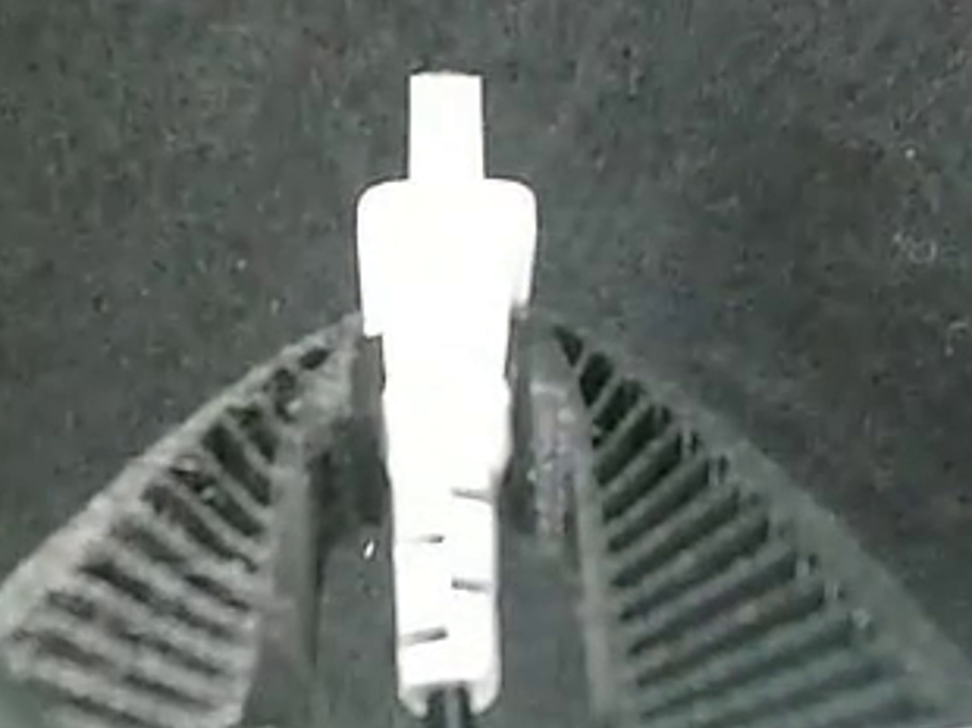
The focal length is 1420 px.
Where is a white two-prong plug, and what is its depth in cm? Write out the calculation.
Position in the image: (443, 255)
Endpoints: (446, 73), (446, 688)
Span in the image = 688 - 73 = 615 px
Physical span ≈ 5.5 cm
Distance from the camera = focal length × physical span / span in the image = 1420 × 5.5 / 615 = 12.7 cm
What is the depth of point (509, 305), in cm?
13.0
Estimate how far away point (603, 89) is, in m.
0.187
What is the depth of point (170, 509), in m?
0.101
